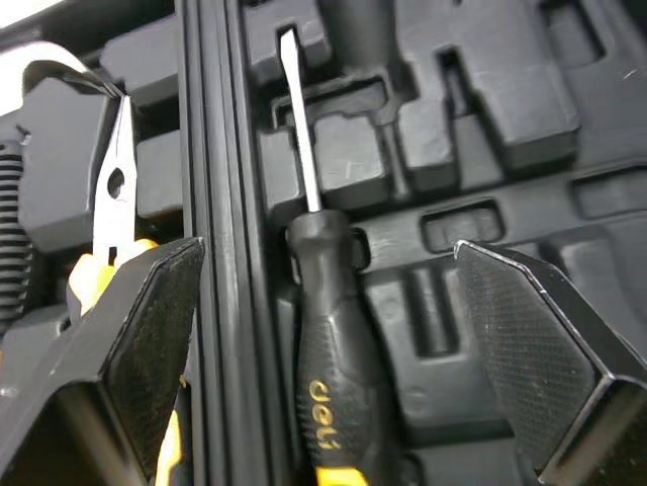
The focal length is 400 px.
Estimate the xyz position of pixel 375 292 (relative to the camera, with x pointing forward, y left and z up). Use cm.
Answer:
(11.5, -1.5, -1.5)

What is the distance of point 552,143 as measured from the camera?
0.11 m

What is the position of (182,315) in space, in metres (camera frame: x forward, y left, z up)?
(0.083, 0.030, -0.016)

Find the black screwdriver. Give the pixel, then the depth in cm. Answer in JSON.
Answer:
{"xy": [334, 335], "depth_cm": 10.5}

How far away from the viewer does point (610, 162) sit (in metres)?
0.11

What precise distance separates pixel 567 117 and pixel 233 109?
0.10 metres

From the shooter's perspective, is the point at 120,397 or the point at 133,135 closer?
the point at 120,397

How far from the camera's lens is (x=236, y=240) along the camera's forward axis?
118 mm

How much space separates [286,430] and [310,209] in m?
0.06

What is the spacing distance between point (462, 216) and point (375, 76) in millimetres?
58

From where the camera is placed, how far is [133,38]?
0.514 feet

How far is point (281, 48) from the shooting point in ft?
0.46

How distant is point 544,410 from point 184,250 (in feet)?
0.25

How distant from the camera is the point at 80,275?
0.440 ft

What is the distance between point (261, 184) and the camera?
0.13m

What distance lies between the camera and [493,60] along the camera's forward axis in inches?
4.53

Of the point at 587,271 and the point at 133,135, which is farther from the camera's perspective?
the point at 133,135

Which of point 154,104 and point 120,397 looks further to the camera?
point 154,104
